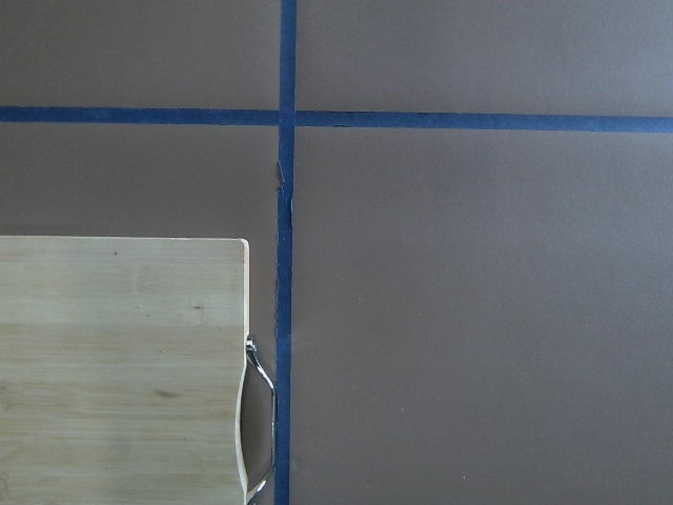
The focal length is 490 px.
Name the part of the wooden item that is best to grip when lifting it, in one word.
Handle
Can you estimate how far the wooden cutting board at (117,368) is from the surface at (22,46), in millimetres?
Looks like 218 millimeters.
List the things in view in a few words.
Wooden board with metal handle, blue tape, brown surface
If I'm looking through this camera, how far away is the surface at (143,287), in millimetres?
Approximately 307 millimeters.
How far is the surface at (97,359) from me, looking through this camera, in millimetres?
The surface at (97,359) sits about 307 millimeters away.
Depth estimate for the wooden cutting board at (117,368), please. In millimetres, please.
308 millimeters, roughly.
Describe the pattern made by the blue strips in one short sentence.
The blue strips cross each other at about a right angle.
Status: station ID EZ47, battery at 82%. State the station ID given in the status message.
EZ47
